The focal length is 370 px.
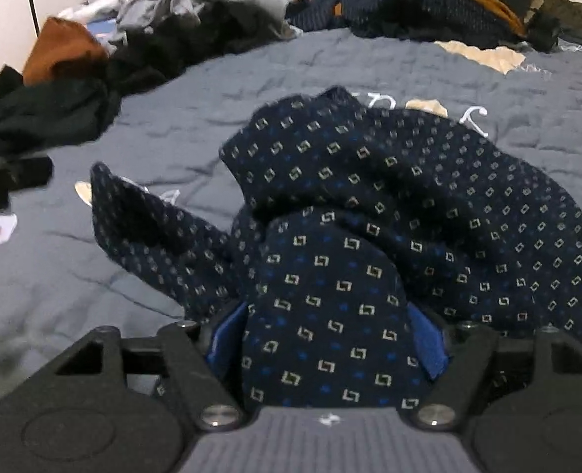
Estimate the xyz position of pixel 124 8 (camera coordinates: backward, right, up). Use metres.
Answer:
(-0.581, -0.346, 0.445)

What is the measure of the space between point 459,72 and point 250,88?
36.5cm

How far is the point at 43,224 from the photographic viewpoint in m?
0.33

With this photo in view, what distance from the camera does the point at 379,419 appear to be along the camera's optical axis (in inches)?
2.17

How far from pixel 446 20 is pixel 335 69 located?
1.171 ft

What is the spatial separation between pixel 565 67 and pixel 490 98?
396 mm

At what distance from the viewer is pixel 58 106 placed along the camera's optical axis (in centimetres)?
45.0

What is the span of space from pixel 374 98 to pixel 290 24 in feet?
1.61

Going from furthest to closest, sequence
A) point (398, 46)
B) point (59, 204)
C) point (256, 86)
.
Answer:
point (398, 46)
point (256, 86)
point (59, 204)

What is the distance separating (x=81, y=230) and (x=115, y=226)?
0.08 metres

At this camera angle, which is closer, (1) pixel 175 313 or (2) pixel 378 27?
(1) pixel 175 313

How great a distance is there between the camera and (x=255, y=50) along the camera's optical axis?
0.65 m

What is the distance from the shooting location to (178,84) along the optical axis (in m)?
0.56

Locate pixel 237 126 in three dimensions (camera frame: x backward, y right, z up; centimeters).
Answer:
(-43.3, -6.7, 13.3)

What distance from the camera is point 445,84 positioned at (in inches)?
19.93

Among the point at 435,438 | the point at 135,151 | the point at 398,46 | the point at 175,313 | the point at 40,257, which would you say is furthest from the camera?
the point at 398,46

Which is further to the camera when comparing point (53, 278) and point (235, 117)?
point (235, 117)

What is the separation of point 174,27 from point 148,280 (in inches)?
20.21

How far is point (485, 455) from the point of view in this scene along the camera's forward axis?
0.04m

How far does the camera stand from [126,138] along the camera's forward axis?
0.44 m

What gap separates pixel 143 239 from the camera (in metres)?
0.27

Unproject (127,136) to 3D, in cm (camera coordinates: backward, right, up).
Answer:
(-44.6, -22.1, 12.9)

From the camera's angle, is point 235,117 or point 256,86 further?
point 256,86
